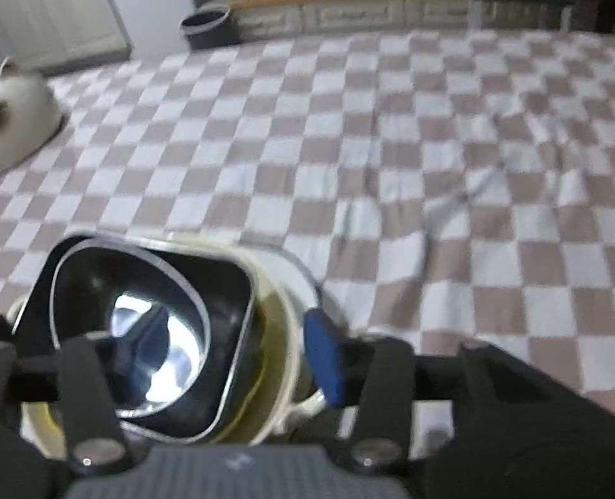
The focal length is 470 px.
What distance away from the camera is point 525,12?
1274 millimetres

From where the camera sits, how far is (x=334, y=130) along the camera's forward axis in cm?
36.6

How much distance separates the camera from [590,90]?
0.351m

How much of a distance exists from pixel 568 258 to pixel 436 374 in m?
0.218

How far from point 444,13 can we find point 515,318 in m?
1.805

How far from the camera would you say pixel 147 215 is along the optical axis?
0.338m

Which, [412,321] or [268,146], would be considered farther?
[268,146]

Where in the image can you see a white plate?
(297, 277)

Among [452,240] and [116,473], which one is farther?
[452,240]

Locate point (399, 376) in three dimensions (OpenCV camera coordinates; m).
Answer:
(0.017, 0.022, 0.080)

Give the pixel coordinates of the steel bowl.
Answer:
(87,293)

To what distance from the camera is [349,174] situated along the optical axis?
0.331 m

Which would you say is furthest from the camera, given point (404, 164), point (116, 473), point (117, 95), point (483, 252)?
point (117, 95)

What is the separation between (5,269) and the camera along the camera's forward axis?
32.4 cm

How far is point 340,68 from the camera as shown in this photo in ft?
1.394

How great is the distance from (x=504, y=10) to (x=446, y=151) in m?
1.348

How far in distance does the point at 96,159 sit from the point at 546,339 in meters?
0.390

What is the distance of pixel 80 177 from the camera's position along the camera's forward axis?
1.269 feet

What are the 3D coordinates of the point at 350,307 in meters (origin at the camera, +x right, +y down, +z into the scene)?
(0.024, 0.032, 0.262)
